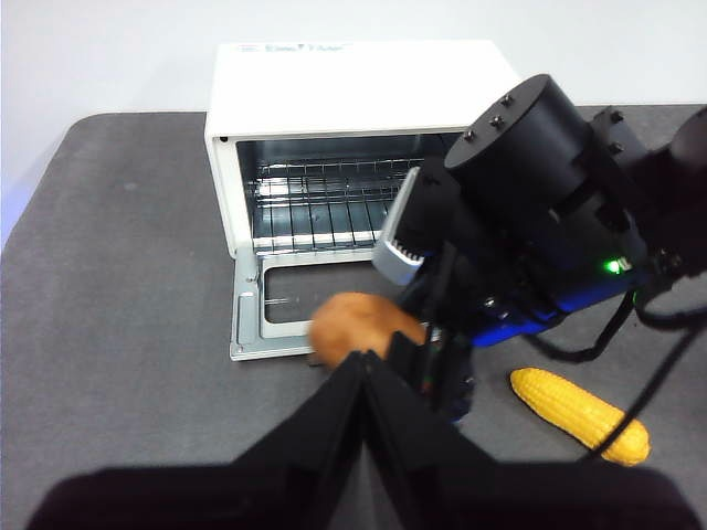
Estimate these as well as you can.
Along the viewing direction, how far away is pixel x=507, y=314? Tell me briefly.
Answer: The camera is separated from pixel x=507, y=314 by 28.9 cm.
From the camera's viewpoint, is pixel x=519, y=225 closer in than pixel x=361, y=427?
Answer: No.
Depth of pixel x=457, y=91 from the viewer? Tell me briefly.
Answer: The camera depth at pixel x=457, y=91 is 56.3 cm.
